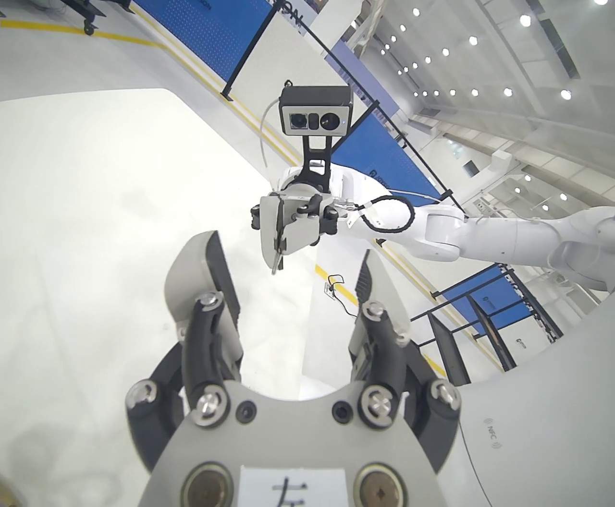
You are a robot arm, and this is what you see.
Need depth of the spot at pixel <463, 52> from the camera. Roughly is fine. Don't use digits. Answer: Fifteen feet
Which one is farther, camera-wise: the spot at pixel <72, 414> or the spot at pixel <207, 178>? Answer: The spot at pixel <207, 178>
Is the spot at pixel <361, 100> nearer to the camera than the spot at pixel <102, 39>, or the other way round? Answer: The spot at pixel <102, 39>
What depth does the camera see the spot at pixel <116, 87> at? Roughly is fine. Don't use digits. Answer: Five feet
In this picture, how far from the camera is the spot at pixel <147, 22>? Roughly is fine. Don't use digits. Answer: Eight feet
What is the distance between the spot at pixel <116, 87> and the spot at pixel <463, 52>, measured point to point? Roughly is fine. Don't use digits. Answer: Twenty-two feet
